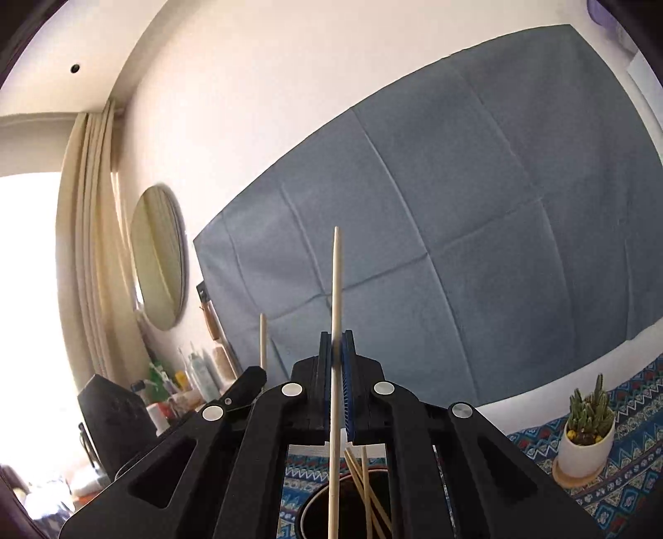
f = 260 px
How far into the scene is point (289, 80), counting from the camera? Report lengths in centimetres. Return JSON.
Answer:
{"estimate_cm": 45.4}
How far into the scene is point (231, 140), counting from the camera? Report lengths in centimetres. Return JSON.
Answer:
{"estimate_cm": 56.3}
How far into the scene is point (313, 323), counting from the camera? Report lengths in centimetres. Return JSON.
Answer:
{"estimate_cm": 51.0}
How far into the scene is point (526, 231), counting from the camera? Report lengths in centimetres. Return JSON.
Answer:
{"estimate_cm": 29.7}
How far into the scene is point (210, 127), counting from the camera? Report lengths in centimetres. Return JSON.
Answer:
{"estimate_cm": 59.9}
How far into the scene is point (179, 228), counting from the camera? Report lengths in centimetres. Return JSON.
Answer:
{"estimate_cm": 72.1}
